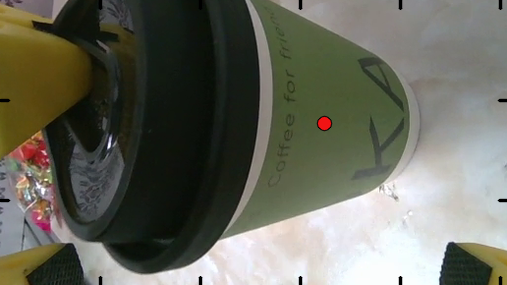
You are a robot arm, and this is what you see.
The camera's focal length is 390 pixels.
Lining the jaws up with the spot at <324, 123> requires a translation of 1.6 cm right and 2.7 cm up.
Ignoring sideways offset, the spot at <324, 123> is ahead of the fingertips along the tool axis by 2.2 cm.
